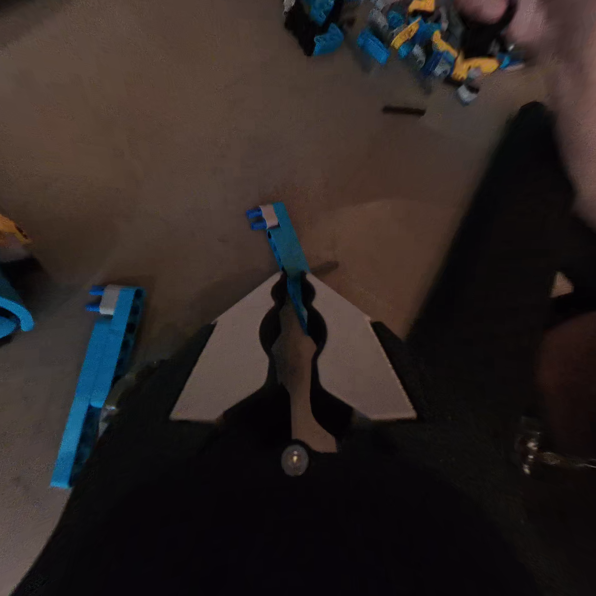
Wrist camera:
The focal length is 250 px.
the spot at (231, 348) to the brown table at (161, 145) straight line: 13.9 centimetres
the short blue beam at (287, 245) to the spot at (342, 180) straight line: 7.6 centimetres
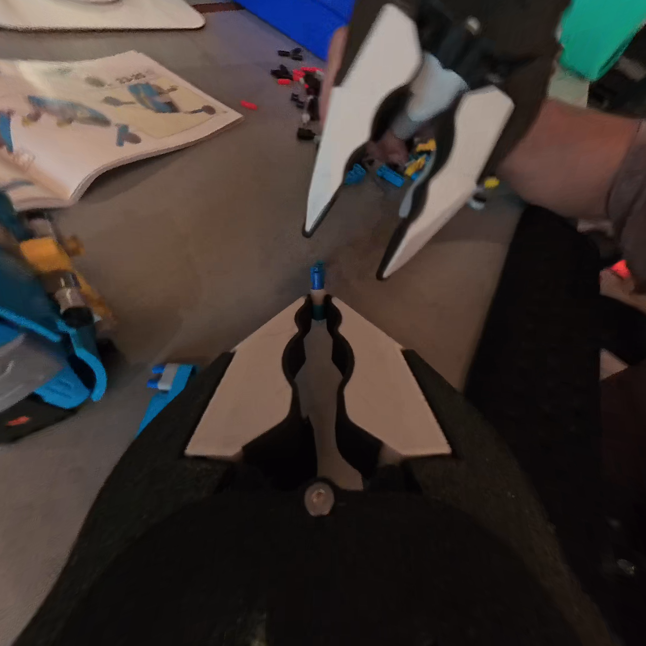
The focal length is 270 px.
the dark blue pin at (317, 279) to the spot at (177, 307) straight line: 9.7 centimetres
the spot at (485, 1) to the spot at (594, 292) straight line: 28.2 centimetres
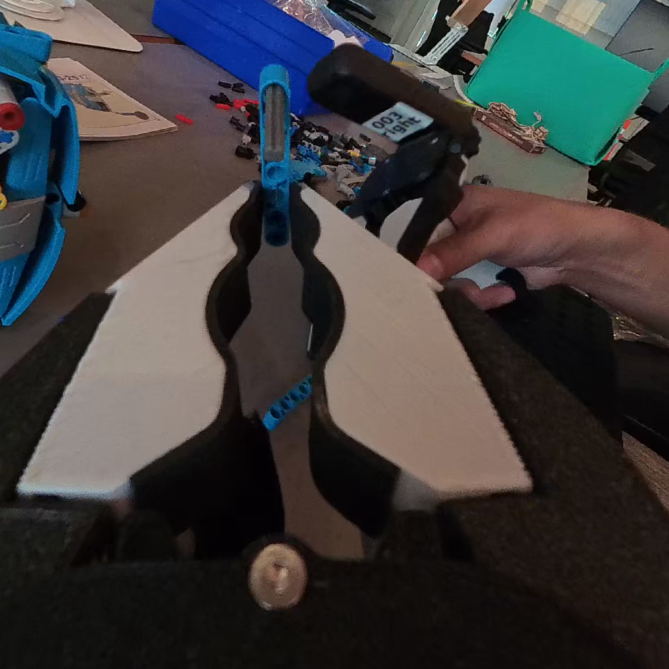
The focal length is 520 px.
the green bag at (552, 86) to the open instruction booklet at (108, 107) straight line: 128.5 centimetres
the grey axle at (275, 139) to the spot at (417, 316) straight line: 6.1 centimetres
